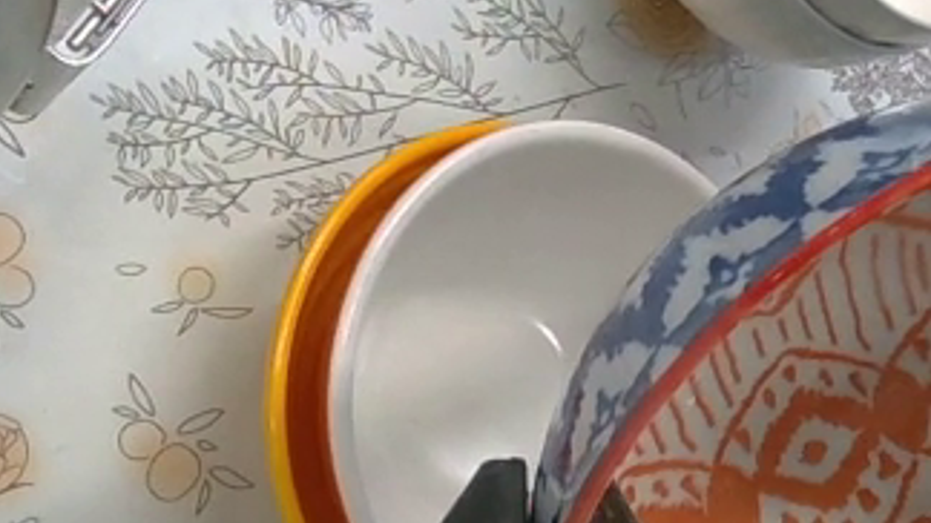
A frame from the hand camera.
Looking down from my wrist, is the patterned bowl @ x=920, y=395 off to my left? no
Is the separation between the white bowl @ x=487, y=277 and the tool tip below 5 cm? no
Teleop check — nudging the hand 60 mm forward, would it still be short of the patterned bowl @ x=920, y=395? no
